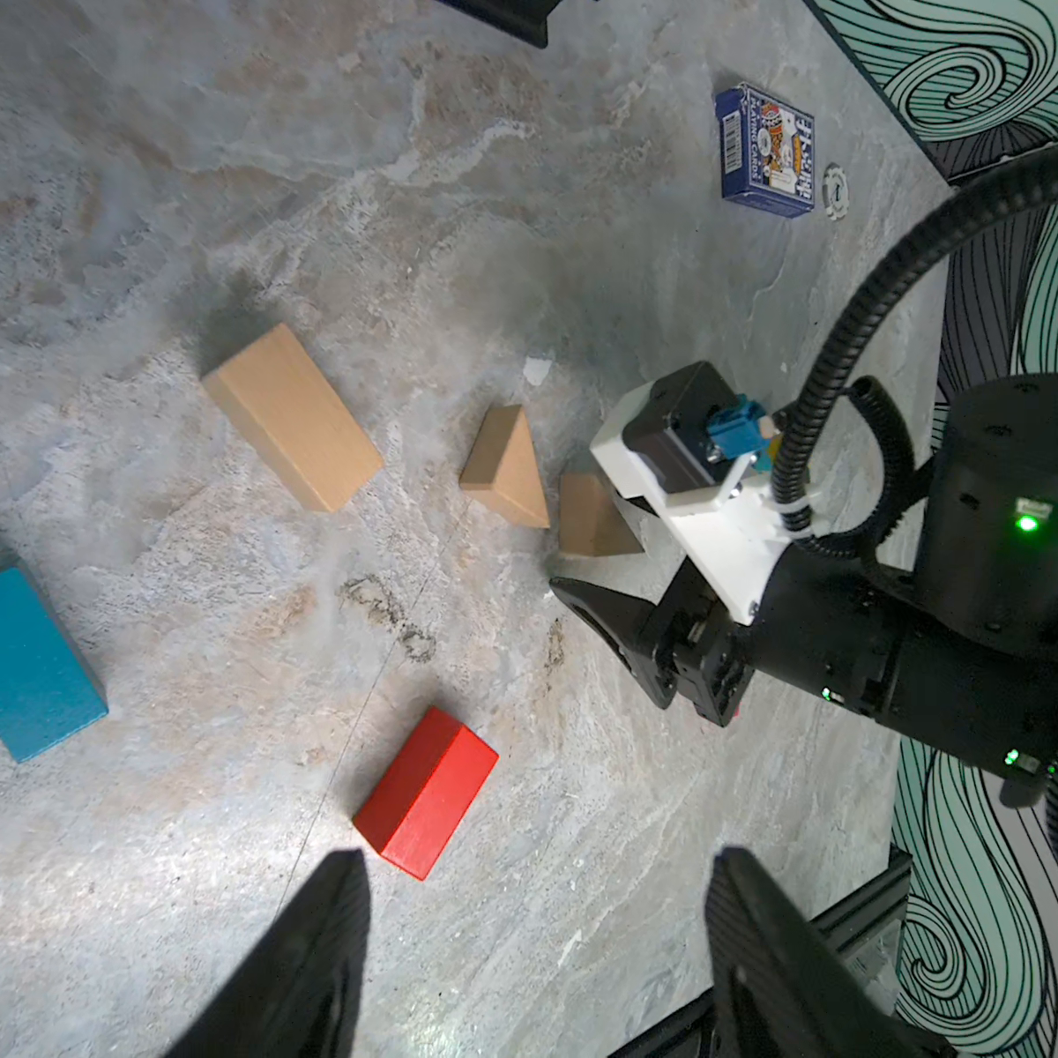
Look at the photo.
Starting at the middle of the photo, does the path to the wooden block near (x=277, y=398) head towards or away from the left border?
Towards.
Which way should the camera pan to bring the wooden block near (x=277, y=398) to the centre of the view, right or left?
Left.
